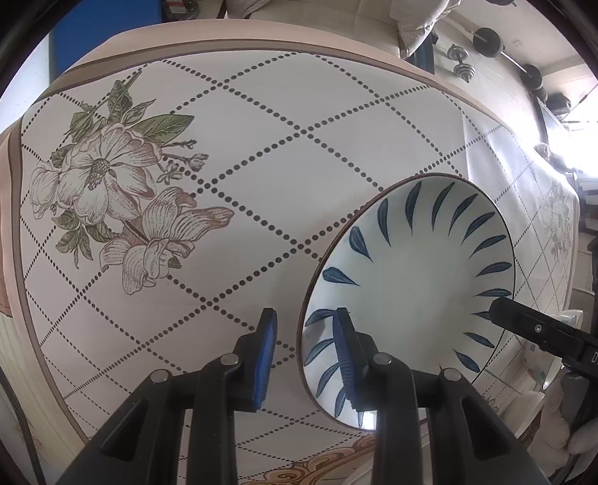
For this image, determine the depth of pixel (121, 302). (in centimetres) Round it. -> About 12 centimetres from the camera.
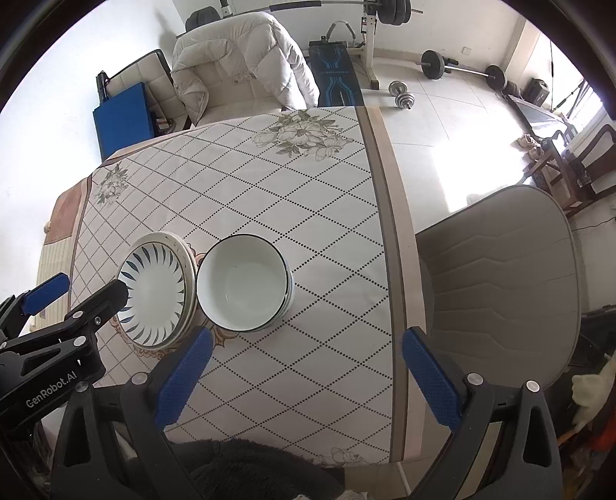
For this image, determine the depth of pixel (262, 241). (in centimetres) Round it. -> About 27 centimetres from the camera.
